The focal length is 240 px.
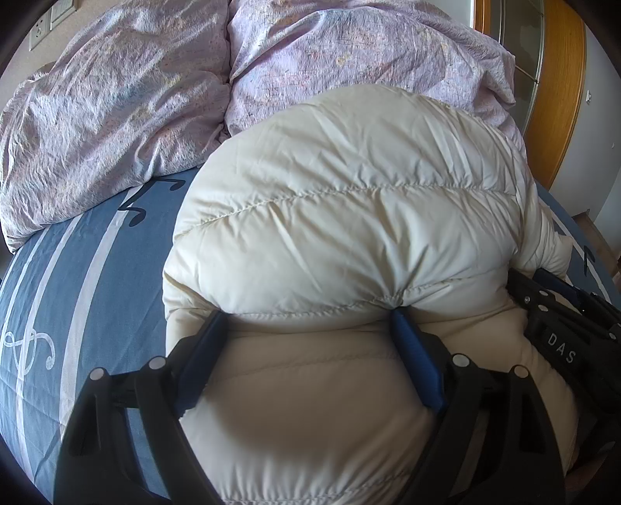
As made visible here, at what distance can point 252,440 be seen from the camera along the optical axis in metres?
0.065

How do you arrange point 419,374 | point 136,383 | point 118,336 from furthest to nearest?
1. point 118,336
2. point 419,374
3. point 136,383

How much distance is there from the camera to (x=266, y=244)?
91 millimetres

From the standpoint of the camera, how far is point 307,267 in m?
0.090

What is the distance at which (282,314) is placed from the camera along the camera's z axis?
9.9 centimetres

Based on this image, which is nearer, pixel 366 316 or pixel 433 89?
pixel 366 316

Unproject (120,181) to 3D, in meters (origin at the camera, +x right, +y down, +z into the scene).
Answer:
(-0.280, -0.108, 0.261)

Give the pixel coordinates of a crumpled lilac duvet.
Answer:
(116, 116)

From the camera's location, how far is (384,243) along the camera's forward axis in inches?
3.54

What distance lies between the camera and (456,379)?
0.061 meters

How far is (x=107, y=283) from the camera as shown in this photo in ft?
0.560

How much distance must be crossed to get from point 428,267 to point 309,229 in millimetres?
52

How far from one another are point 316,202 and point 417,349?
0.230ft

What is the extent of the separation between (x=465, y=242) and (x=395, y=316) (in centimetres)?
4.6

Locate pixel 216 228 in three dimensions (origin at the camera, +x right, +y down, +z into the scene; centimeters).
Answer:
(-4.0, -1.1, 9.8)

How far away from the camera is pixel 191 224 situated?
106 mm

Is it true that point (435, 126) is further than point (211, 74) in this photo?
No
